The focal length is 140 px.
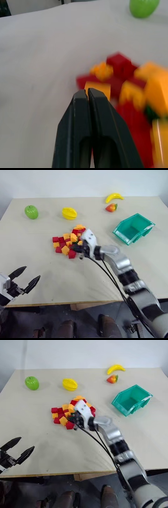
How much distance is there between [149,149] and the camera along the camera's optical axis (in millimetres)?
129

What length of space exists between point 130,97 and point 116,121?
0.363 feet

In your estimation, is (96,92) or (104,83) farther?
(104,83)

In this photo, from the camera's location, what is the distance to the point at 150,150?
0.128 m

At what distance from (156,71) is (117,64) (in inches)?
2.22

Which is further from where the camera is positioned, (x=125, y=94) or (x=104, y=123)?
(x=125, y=94)

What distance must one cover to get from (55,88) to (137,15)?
34.2cm

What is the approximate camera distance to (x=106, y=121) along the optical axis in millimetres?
62

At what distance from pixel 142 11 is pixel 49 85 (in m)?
0.347

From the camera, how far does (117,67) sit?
0.218 metres

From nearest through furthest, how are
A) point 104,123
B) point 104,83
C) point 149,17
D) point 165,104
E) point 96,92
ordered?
1. point 104,123
2. point 96,92
3. point 165,104
4. point 104,83
5. point 149,17

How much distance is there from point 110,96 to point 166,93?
71 mm

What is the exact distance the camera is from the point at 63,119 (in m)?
0.067

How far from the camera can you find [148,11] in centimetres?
38.8

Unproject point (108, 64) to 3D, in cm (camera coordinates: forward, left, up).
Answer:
(23.4, -4.0, 3.2)

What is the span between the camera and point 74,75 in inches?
9.17

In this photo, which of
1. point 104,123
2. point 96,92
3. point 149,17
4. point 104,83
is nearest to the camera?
point 104,123

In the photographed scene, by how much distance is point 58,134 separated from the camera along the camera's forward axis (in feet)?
0.203

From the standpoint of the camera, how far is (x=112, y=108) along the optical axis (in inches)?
2.80

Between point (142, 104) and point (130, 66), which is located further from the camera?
point (130, 66)

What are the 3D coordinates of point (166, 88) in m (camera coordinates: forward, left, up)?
(0.139, -0.083, -0.004)

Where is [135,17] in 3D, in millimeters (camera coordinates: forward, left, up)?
(407, -153, 195)
